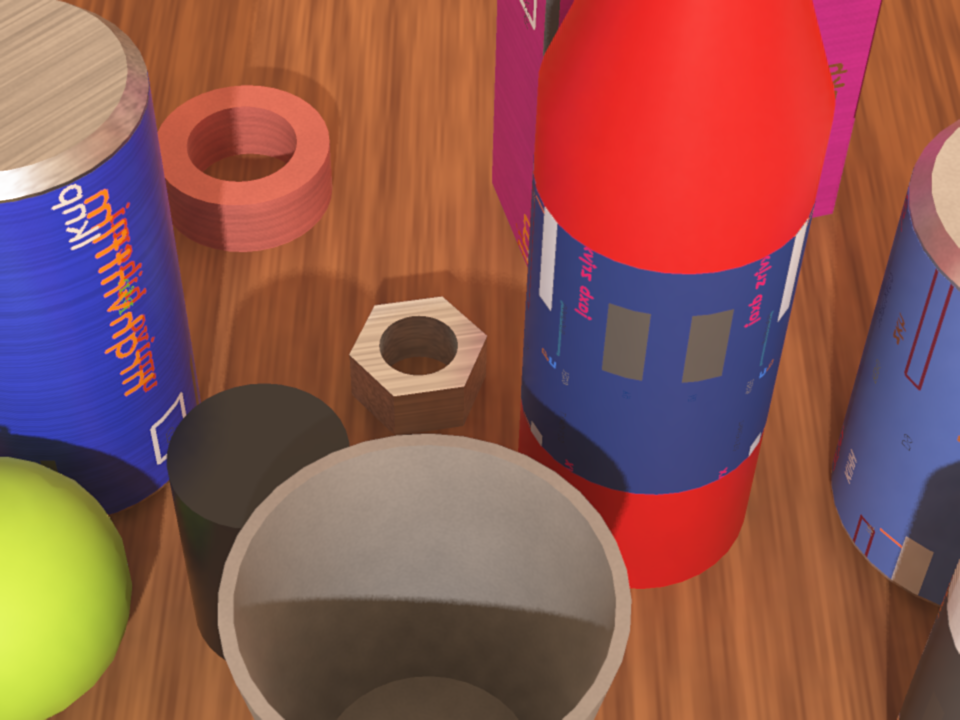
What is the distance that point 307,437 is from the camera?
402mm

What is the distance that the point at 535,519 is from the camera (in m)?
0.382

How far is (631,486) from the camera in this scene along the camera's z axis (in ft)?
1.368

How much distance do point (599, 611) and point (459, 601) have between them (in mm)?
51

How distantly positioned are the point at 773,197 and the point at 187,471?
14.1cm

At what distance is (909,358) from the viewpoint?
1.310 feet

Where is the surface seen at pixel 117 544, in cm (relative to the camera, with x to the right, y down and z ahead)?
(-8.3, 4.2, 41.0)

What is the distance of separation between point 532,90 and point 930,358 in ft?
0.446

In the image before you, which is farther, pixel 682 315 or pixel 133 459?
pixel 133 459

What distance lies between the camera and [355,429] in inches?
18.91

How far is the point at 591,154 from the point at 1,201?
121 millimetres

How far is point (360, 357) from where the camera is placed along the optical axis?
47.4 centimetres

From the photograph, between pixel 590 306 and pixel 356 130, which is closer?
pixel 590 306

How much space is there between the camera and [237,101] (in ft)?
1.756

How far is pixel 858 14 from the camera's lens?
0.476 metres

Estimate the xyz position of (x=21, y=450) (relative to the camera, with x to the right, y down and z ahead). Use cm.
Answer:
(-11.0, 2.2, 43.1)

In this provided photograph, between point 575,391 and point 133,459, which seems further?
point 133,459
